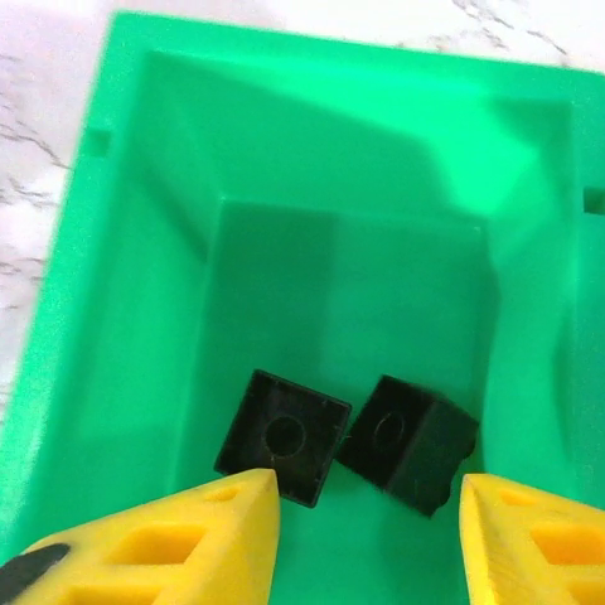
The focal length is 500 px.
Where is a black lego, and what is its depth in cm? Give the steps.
Location: (409, 441)
Opposite edges: (383, 491), (439, 395)
Apparent size = sqrt((439 - 383)^2 + (491 - 395)^2) = 111 px
True size ≈ 3.0 cm
Depth = focal length * true size / apparent size = 500 * 3.0 / 111 = 13.5 cm
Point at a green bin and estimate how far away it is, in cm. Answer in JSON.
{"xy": [344, 52], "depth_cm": 11.6}
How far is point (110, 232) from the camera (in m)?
0.106
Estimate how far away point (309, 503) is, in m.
0.140
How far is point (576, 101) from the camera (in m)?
0.117
